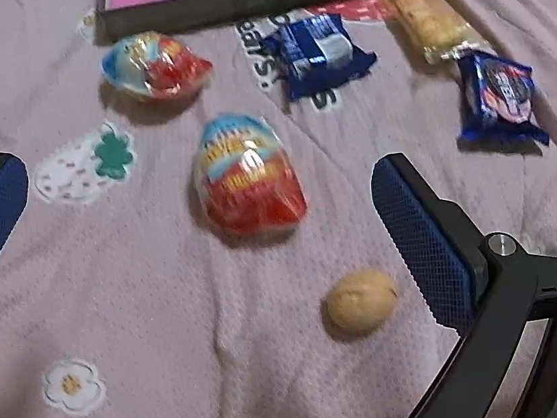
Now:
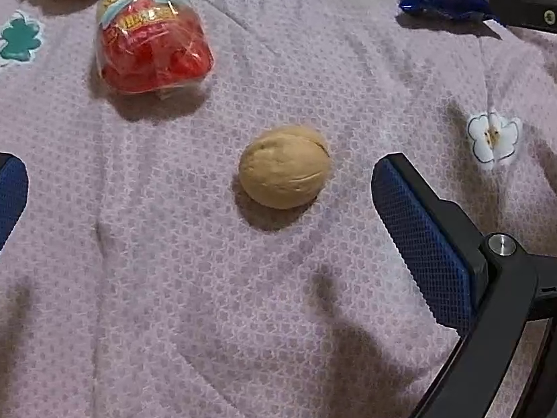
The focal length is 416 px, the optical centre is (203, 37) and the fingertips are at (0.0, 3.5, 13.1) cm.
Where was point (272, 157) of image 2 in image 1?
[356, 303]
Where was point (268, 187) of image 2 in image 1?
[350, 321]
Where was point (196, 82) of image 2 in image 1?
[291, 223]
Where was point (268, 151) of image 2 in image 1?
[353, 298]
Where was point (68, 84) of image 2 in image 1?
[170, 211]
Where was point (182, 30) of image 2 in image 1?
[282, 184]
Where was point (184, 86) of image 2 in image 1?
[282, 227]
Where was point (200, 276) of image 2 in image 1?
[296, 378]
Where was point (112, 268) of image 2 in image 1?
[232, 380]
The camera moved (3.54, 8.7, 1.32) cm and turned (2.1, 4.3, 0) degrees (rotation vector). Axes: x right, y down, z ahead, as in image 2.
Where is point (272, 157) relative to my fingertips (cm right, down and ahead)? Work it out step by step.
Same point in image 1: (356, 303)
Lens distortion: too large to triangulate
Estimated depth ≈ 14.2 cm
Right of the camera ≈ 2.4 cm
Down from the camera ≈ 4.3 cm
From the fingertips = (right, down, depth) − fingertips = (2.4, 4.3, 14.2) − (0.0, 3.5, 13.1) = (2.4, 0.8, 1.1) cm
If I closed now, would that point be between the fingertips? maybe
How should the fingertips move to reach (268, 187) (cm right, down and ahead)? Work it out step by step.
Same point in image 1: (350, 321)
Lens distortion: too large to triangulate
Estimated depth ≈ 13.9 cm
Right of the camera ≈ 2.3 cm
Down from the camera ≈ 5.3 cm
From the fingertips = (right, down, depth) − fingertips = (2.3, 5.3, 13.9) − (0.0, 3.5, 13.1) = (2.3, 1.8, 0.8) cm
If I closed now, would that point be between the fingertips? no
